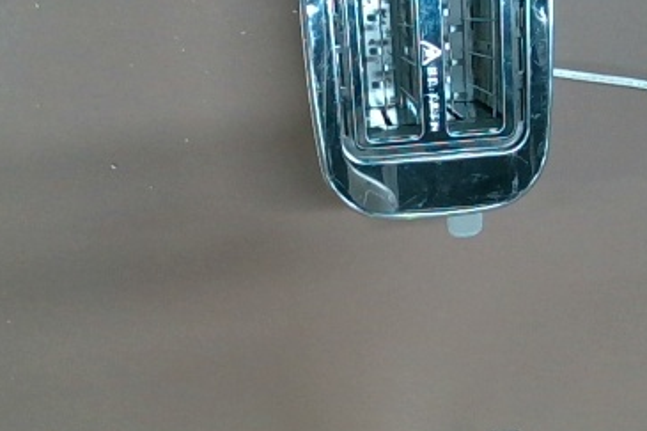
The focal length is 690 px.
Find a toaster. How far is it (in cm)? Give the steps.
Location: (426, 9)
Edges: (302, 19), (552, 8)
Apparent size = sqrt((552 - 302)^2 + (19 - 8)^2) = 250 px
Real size ≈ 15.3 cm
Distance = focal length * real size / apparent size = 690 * 15.3 / 250 = 42.2 cm
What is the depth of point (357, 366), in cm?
67.9
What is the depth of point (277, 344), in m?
0.68
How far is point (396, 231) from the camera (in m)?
0.64
